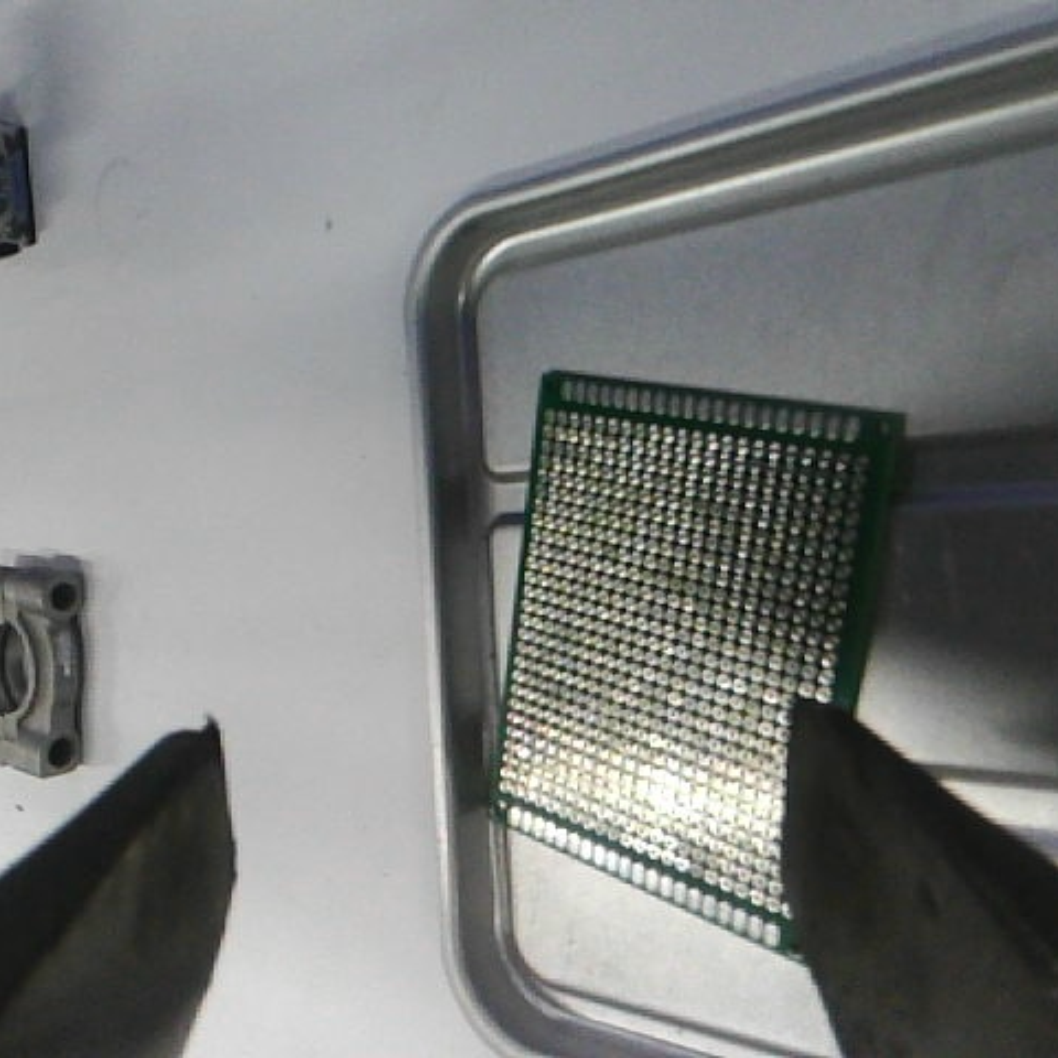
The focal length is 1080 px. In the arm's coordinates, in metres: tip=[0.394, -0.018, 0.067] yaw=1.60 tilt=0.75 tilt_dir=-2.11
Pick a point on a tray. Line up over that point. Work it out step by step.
Tray: at (953, 243)
Going straight down, the gripper lands at: (748, 719)
Gap right in the image ≈ 0.031 m
Gap up in the image ≈ 0.064 m
Image right, in the arm's axes = (cos(yaw), sin(yaw)) = (cos(1.60), sin(1.60)) = (-0.029, 1.000)
Image up, in the arm's axes = (-sin(yaw), cos(yaw)) = (-1.000, -0.029)
Move = gap right · image right + gap up · image up = 0.031 · (-0.029, 1.000) + 0.064 · (-1.000, -0.029) = (-0.065, 0.029) m
Goal = tip + move = (0.394, -0.018) + (-0.065, 0.029) = (0.329, 0.011) m
Length of the move = √((-0.065)² + 0.029²) = 0.071 m
Lined up already (within 0.02 m)? 0.071 ≥ 0.02, so no
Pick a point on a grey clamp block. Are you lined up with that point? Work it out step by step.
Grey clamp block: at (27, 728)
Going straight down, the gripper lands at: (748, 719)
Gap right in the image ≈ -0.200 m
Gap up in the image ≈ -0.020 m
Image right, in the arm's axes = (cos(yaw), sin(yaw)) = (cos(1.60), sin(1.60)) = (-0.029, 1.000)
Image up, in the arm's axes = (-sin(yaw), cos(yaw)) = (-1.000, -0.029)
Move = gap right · image right + gap up · image up = -0.200 · (-0.029, 1.000) + (-0.020) · (-1.000, -0.029) = (0.026, -0.199) m
Goal = tip + move = (0.394, -0.018) + (0.026, -0.199) = (0.420, -0.217) m
Length of the move = √(0.026² + (-0.199)²) = 0.201 m
Lined up (within 0.02 m)? 0.201 ≥ 0.02, so no
